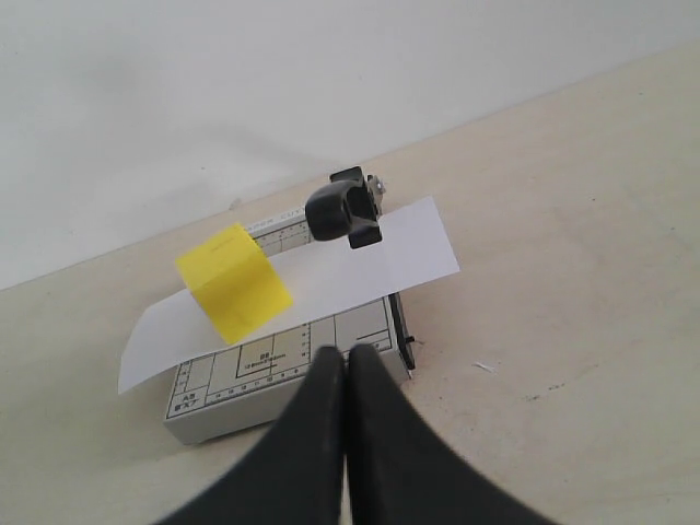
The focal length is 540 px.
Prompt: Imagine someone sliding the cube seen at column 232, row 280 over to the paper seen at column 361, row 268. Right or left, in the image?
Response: right

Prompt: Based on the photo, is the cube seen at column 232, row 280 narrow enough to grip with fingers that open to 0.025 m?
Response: no

